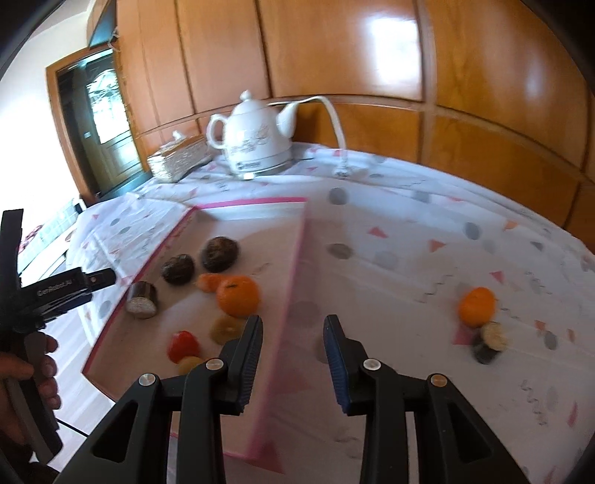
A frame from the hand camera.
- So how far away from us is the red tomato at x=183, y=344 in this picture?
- 163 millimeters
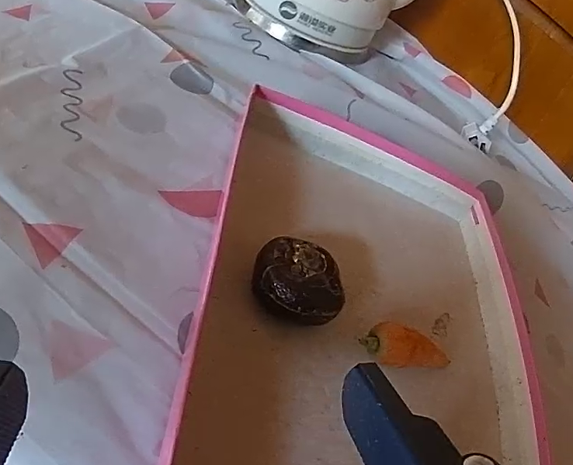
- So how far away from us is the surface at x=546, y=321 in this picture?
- 334 millimeters
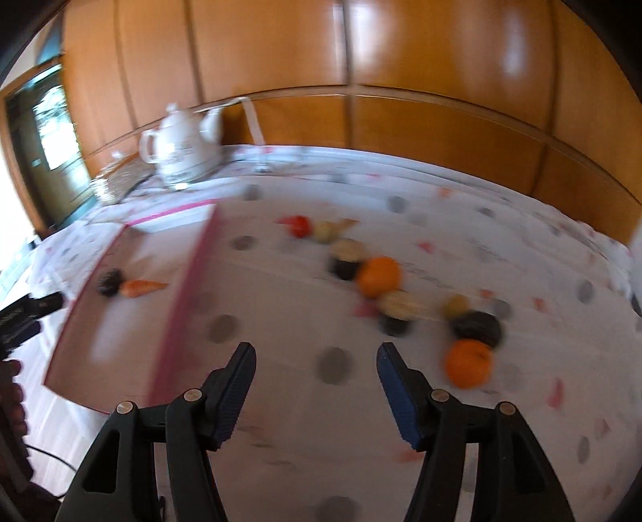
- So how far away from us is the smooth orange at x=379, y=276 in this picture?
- 205 millimeters
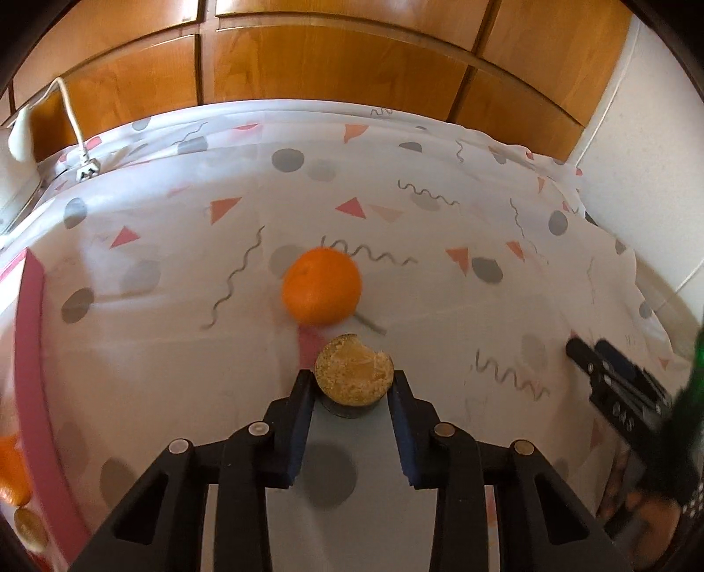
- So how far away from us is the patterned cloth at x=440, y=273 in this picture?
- 183 millimeters
